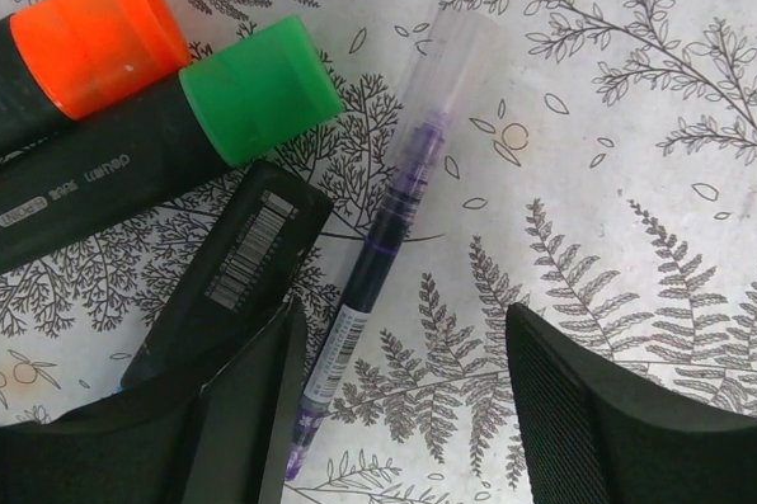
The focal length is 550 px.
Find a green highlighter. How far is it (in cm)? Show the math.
Pixel: (248, 97)
Edge pixels: (114, 106), (162, 201)
Span in the image = sqrt((162 - 114)^2 + (201 - 106)^2) = 106 px
True span: about 2.5 cm
Depth = focal length * true span / span in the image = 550 * 2.5 / 106 = 13.0 cm
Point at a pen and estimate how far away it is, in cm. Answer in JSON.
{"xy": [446, 74], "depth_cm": 14.7}
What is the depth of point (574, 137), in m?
0.152
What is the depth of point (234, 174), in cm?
15.0
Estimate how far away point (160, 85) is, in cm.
13.2
